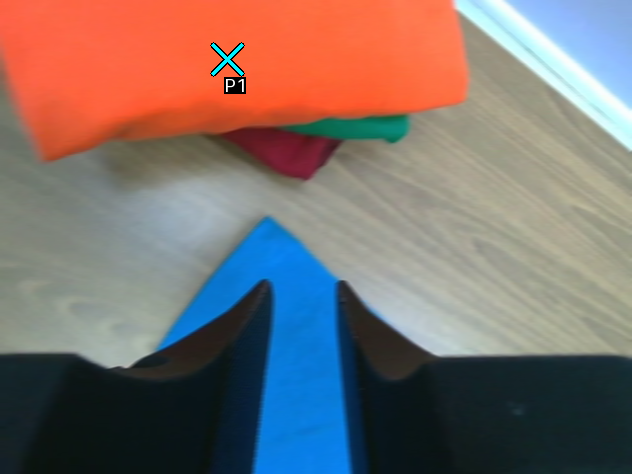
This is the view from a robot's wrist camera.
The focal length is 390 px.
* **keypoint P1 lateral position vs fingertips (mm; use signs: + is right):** -31
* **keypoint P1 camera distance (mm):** 157
